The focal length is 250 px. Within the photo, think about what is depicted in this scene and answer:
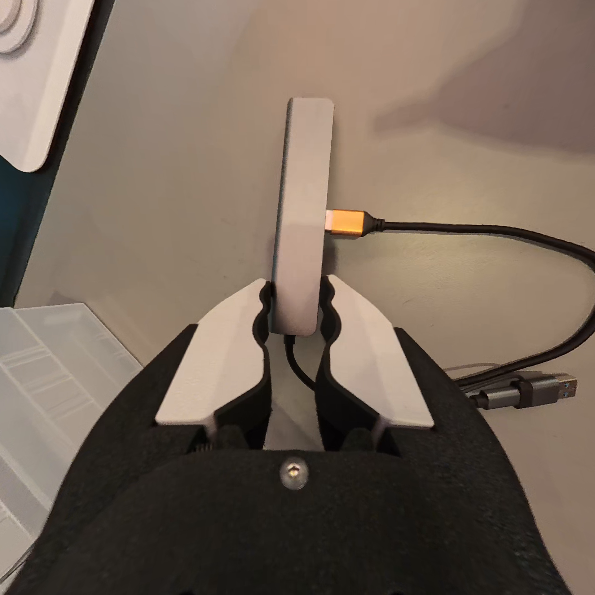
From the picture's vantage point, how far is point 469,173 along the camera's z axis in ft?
0.460

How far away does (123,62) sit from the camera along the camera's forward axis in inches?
7.16

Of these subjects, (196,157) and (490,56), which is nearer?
(490,56)

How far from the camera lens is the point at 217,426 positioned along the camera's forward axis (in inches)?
2.46

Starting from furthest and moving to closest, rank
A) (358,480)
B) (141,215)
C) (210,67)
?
(141,215)
(210,67)
(358,480)

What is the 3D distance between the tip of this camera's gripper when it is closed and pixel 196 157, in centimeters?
12.4

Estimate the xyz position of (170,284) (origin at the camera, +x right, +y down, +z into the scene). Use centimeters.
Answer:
(-10.5, -1.0, 20.6)

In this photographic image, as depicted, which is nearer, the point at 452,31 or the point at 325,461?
the point at 325,461

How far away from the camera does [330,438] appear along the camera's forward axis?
189mm

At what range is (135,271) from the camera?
0.213 m

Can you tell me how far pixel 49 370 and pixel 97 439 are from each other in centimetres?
17.0

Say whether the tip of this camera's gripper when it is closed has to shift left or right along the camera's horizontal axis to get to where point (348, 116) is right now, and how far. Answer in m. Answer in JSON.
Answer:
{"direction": "right", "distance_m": 0.032}

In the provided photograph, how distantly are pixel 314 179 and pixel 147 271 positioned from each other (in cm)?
15.9

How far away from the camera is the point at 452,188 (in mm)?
144

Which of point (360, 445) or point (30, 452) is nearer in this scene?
point (360, 445)

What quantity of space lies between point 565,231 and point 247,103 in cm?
20.1

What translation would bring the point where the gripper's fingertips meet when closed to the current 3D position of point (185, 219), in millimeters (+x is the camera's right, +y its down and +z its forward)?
(-85, -51, 48)

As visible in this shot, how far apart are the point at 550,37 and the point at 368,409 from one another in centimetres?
19.6

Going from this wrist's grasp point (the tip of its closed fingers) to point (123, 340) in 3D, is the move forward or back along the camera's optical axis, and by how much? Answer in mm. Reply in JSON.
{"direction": "forward", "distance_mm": 86}

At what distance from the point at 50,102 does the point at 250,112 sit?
17.3 cm

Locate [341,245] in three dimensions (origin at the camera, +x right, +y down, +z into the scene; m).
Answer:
(0.029, -0.034, 0.166)

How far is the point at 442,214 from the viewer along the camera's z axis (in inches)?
5.79

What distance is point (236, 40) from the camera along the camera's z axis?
0.159 meters

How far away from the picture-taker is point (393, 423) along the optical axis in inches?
2.46

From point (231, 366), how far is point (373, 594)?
0.182ft

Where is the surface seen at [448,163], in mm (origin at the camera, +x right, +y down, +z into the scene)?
(86, -76, 142)

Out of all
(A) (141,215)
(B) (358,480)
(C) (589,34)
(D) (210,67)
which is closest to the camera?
(B) (358,480)
